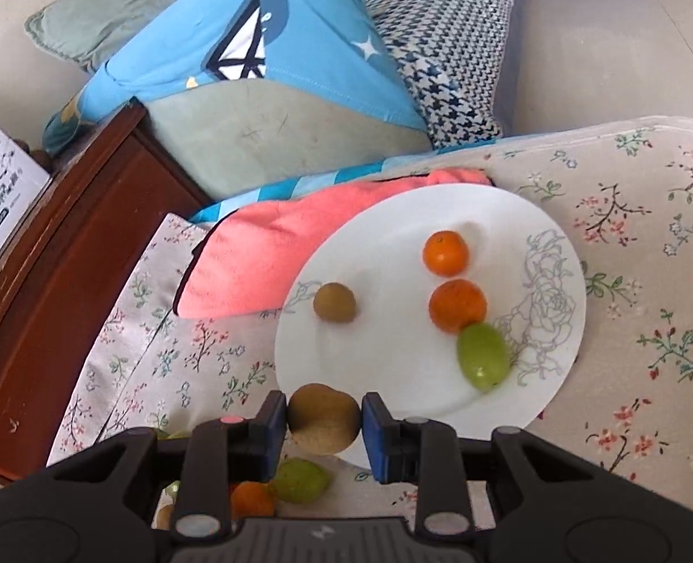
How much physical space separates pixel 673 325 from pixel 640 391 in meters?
0.04

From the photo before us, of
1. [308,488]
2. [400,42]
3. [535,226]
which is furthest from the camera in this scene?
[400,42]

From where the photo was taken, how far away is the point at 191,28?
337 millimetres

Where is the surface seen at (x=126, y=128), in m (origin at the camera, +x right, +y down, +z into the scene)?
(-0.264, -0.191, 0.442)

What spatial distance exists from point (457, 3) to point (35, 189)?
0.69 meters

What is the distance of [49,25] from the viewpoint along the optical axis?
0.55 meters

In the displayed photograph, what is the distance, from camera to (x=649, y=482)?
148mm

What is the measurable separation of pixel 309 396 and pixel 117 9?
33.80 inches

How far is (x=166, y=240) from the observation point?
1.581 ft

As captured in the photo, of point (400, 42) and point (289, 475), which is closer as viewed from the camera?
point (289, 475)

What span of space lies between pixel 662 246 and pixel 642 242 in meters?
0.01

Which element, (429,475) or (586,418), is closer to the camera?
(429,475)

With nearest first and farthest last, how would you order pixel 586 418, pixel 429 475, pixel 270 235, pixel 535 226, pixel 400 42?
pixel 429 475, pixel 586 418, pixel 535 226, pixel 270 235, pixel 400 42

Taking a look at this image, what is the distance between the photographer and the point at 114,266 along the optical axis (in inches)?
17.56

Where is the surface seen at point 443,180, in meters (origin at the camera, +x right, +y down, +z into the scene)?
(0.075, -0.078, 0.313)

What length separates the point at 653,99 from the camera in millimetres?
693

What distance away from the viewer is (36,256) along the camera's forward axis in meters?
0.35

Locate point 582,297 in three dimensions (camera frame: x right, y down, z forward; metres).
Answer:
(0.131, 0.007, 0.208)

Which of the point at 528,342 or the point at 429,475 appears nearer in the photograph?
the point at 429,475

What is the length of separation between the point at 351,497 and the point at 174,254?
0.37 m

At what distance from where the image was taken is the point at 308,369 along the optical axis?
0.901 feet

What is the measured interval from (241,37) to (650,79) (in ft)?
3.11

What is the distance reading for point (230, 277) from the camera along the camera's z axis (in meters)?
0.37
